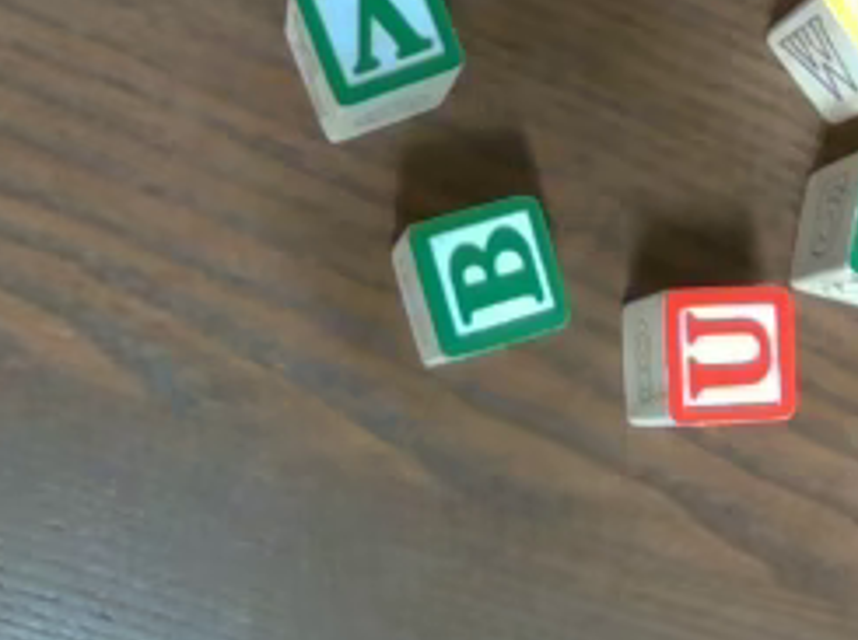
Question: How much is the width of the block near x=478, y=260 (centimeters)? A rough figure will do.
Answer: Around 3 cm.

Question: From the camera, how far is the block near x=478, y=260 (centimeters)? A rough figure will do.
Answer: Around 25 cm.

